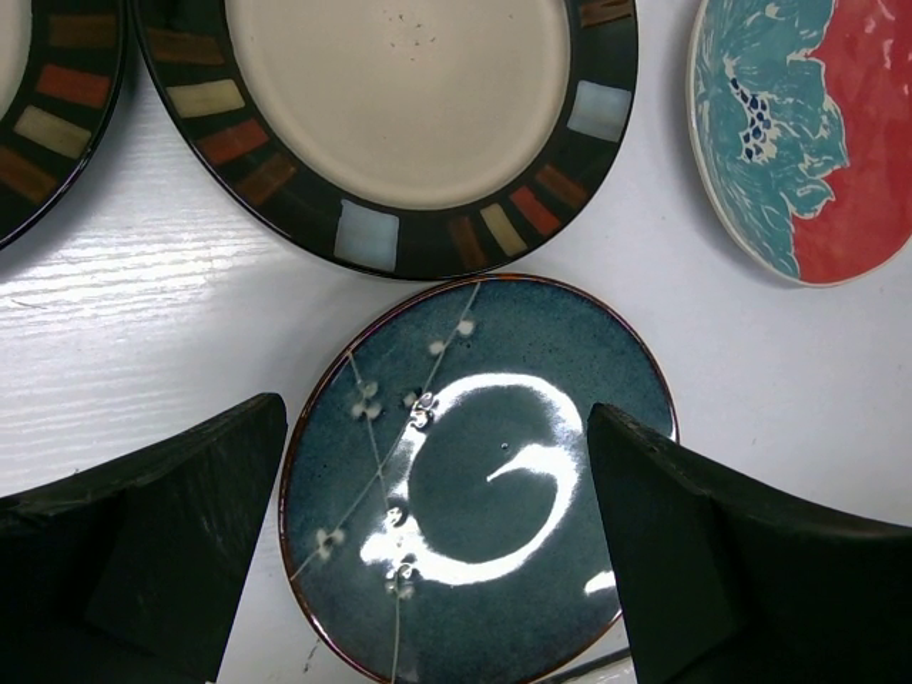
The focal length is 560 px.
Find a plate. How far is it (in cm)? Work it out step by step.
Location: (419, 141)
Endpoints: (187, 139), (620, 139)
Span in the image = 620 − 187 = 433 px
Actual span ≈ 19.6 cm
Distance from the camera = focal length × actual span ÷ span in the image = 560 × 19.6 ÷ 433 = 25.3 cm
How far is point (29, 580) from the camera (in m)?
0.062
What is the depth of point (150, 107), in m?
0.226
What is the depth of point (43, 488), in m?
0.081
